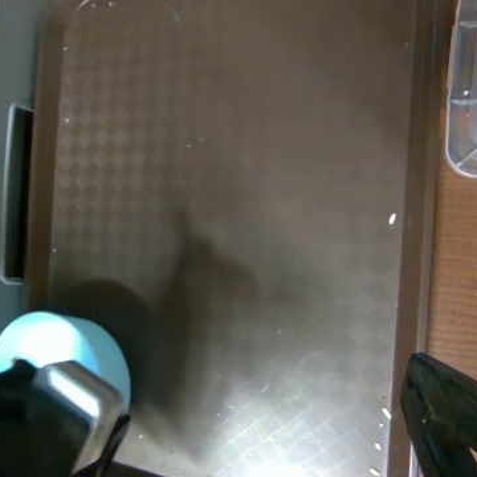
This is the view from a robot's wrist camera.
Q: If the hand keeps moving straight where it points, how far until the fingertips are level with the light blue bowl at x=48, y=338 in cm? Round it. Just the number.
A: 19
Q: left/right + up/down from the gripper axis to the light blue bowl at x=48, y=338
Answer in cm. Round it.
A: left 10 and down 13
